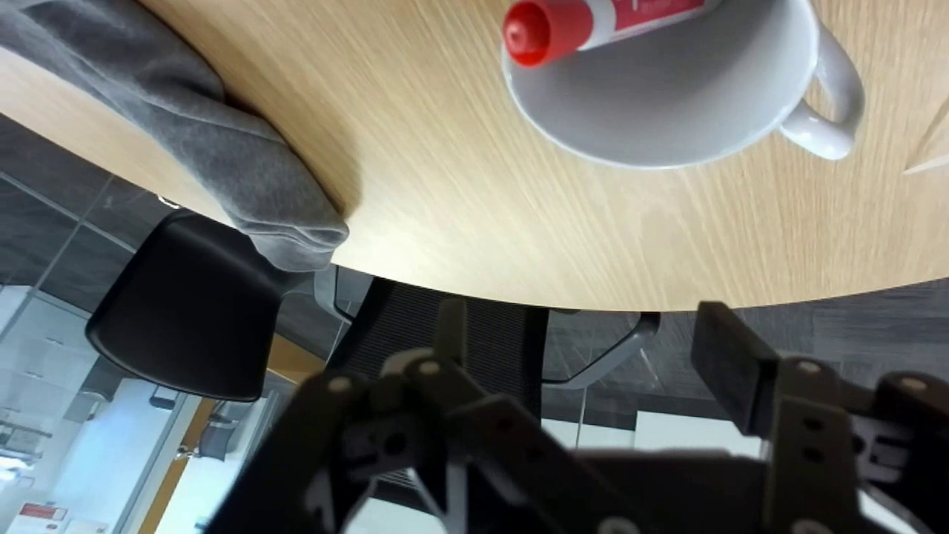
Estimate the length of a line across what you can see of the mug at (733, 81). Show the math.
Real size ≈ 12.2 cm
Endpoints: (511, 93), (859, 75)
Size in the image = √((859 - 511)² + (93 - 75)²) = 348 px
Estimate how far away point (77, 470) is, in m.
3.825
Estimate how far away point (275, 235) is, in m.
0.503
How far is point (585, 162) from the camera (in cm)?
35.6
